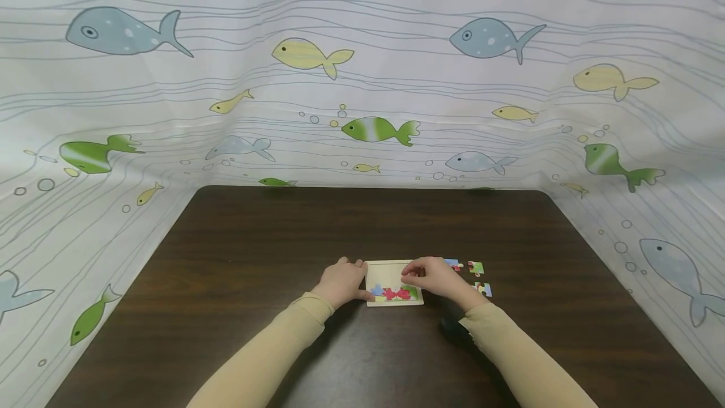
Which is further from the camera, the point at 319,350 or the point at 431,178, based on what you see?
the point at 431,178

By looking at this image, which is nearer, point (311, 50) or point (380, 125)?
point (311, 50)

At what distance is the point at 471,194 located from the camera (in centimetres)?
80.9

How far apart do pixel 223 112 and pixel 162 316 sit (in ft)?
1.42

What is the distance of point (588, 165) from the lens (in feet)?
2.01

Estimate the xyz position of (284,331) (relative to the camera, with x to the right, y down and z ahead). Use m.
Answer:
(-0.116, 0.198, 0.366)

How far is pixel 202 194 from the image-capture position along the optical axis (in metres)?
0.71

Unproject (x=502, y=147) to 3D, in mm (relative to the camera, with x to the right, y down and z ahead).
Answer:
(319, -147, 622)

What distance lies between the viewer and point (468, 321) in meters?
0.41

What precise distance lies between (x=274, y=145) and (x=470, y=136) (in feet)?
1.52

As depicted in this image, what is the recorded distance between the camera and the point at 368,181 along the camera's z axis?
72.0cm

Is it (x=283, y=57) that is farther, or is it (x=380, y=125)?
(x=380, y=125)

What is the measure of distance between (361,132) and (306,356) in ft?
1.64

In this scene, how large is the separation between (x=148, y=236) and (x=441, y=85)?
69.8 centimetres

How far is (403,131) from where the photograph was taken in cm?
60.0

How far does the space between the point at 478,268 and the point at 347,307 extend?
0.974 feet

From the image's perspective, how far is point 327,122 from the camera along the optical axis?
575mm

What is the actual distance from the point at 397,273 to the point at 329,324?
173 mm

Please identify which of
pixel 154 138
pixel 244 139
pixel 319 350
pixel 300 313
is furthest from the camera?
pixel 244 139

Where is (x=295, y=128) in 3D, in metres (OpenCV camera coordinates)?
(-0.162, -0.187, 0.593)

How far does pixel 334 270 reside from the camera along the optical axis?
464 mm

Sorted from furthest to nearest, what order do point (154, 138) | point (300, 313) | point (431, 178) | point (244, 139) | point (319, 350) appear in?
point (431, 178) → point (244, 139) → point (154, 138) → point (319, 350) → point (300, 313)

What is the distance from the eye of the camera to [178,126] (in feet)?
1.66
